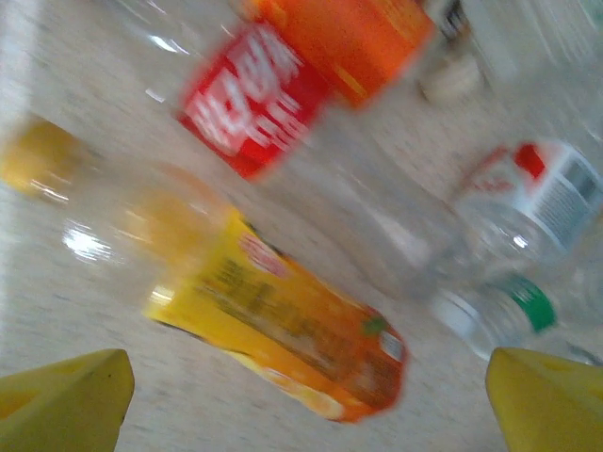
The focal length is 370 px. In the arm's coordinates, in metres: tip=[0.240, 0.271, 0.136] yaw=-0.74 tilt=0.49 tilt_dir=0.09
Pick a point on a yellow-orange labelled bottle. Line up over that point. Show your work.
Yellow-orange labelled bottle: at (272, 330)
Where the gripper would land: (254, 297)
Error right in the picture ≈ 0.008 m
Error up in the picture ≈ -0.016 m
Picture right, in the arm's axes = (cos(yaw), sin(yaw)) = (cos(-0.74), sin(-0.74)) = (0.738, -0.674)
Picture up, in the arm's axes = (-sin(yaw), cos(yaw)) = (0.674, 0.738)
Move = error right · picture right + error up · picture up = 0.008 · (0.738, -0.674) + (-0.016) · (0.674, 0.738) = (-0.005, -0.017) m
Target = tip + move = (0.240, 0.271) + (-0.005, -0.017) = (0.235, 0.254) m
Distance to move = √((-0.005)² + (-0.017)²) = 0.018 m
Lined up already (within 0.02 m)? 0.018 < 0.02, so yes
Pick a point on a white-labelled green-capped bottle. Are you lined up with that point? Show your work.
White-labelled green-capped bottle: at (528, 217)
Where the gripper would land: (254, 297)
Error right in the picture ≈ 0.153 m
Error up in the picture ≈ 0.028 m
Picture right, in the arm's axes = (cos(yaw), sin(yaw)) = (cos(-0.74), sin(-0.74)) = (0.738, -0.674)
Picture up, in the arm's axes = (-sin(yaw), cos(yaw)) = (0.674, 0.738)
Move = error right · picture right + error up · picture up = 0.153 · (0.738, -0.674) + 0.028 · (0.674, 0.738) = (0.132, -0.082) m
Target = tip + move = (0.240, 0.271) + (0.132, -0.082) = (0.372, 0.189) m
Distance to move = √(0.132² + (-0.082)²) = 0.155 m
Lined up (within 0.02 m)? 0.155 ≥ 0.02, so no
